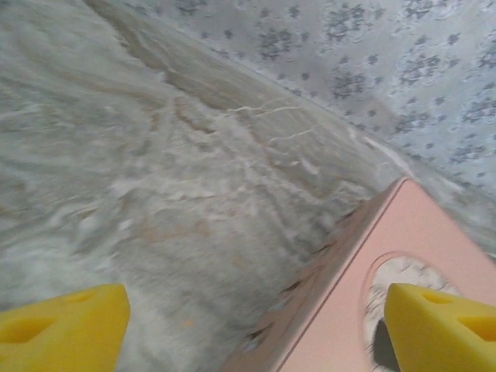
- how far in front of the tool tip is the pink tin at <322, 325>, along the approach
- 50 mm.
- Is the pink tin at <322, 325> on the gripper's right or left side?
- Right.
